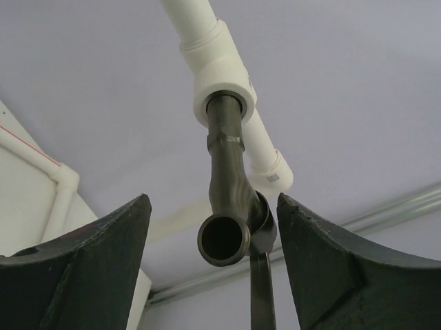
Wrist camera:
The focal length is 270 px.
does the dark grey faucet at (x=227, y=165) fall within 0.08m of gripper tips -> Yes
